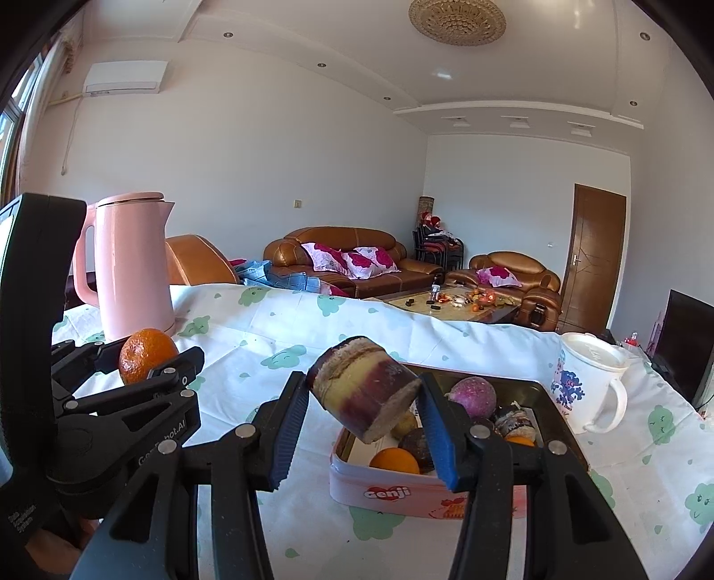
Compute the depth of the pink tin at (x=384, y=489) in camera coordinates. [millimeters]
146 mm

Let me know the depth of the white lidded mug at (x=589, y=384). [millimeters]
202 mm

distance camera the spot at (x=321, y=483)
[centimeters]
17.6 cm

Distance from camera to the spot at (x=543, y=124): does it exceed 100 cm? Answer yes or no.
Yes

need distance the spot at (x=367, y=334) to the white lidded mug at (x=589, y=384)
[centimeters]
29.2 cm

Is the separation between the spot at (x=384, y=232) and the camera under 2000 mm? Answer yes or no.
No

